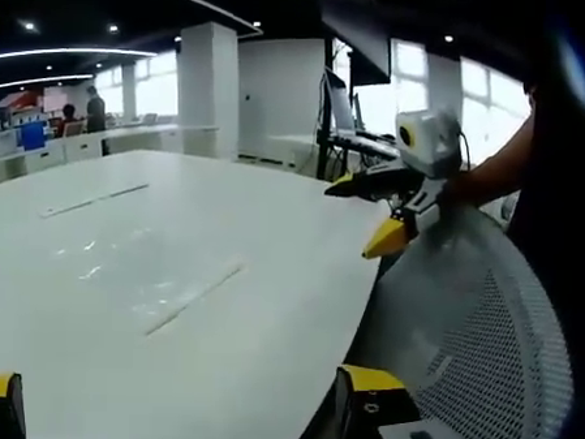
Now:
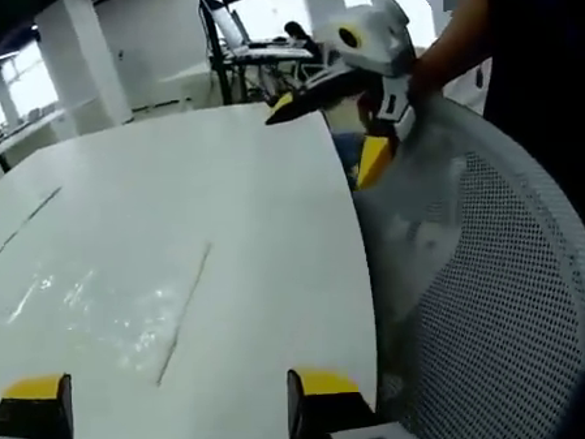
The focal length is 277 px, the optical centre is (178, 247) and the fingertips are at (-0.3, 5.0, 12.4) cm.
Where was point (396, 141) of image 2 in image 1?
[413, 229]
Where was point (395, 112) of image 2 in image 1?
[420, 205]
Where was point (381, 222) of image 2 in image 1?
[388, 313]
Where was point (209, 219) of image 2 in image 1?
[248, 251]
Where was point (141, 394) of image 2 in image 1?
[129, 338]
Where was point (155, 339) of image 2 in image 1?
[162, 308]
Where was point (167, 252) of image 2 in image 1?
[204, 260]
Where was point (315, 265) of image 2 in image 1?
[313, 314]
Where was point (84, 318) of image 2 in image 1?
[114, 278]
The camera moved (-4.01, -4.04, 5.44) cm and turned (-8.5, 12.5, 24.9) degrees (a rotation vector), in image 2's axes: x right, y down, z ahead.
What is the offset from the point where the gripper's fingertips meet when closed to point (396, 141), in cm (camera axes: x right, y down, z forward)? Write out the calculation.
Match in image 1: (413, 229)
Lens distortion: too large to triangulate
Depth ≈ 16.8 cm
Right of the camera ≈ 18.6 cm
Down from the camera ≈ -9.1 cm
Offset = (right, down, depth) - fingertips = (18.6, -9.1, 16.8) - (-0.3, 5.0, 12.4) = (18.9, -14.1, 4.4) cm
Between the fingers? no
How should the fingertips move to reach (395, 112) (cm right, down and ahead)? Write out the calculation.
Match in image 1: (420, 205)
Lens distortion: too large to triangulate
Depth ≈ 16.1 cm
Right of the camera ≈ 18.7 cm
Down from the camera ≈ -11.6 cm
Offset = (right, down, depth) - fingertips = (18.7, -11.6, 16.1) - (-0.3, 5.0, 12.4) = (19.0, -16.6, 3.7) cm
Between the fingers? no
